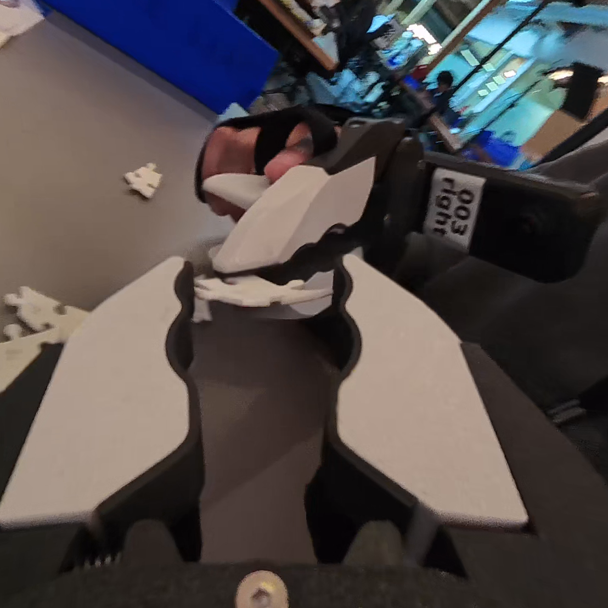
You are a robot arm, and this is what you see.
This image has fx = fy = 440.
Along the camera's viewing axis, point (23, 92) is 29.5 cm out.
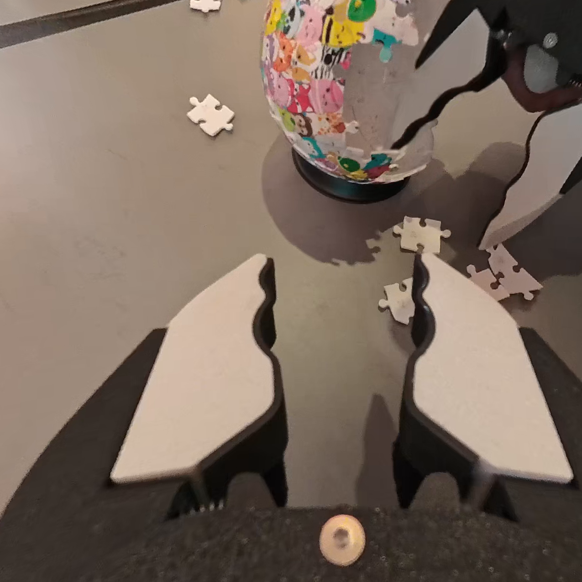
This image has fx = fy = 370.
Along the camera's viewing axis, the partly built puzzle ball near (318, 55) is 16.2 cm out.
